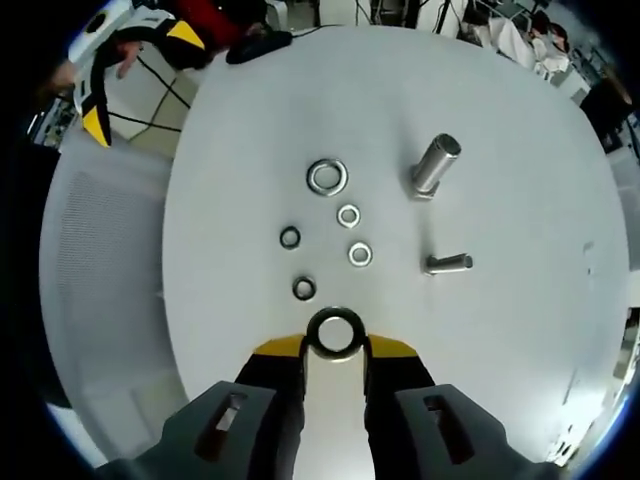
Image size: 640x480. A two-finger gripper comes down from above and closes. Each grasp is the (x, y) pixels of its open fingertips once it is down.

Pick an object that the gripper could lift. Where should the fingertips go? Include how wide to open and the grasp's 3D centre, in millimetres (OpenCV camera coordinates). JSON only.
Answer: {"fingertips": [[398, 161], [462, 170]], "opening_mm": 55, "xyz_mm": [78, -59, 137]}

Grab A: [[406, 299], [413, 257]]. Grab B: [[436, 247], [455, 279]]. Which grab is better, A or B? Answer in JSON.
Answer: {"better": "B", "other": "misses"}

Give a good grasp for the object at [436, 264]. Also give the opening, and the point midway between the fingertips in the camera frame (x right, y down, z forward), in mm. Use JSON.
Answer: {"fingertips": [[415, 250], [472, 276]], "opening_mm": 51, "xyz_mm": [83, 14, 133]}

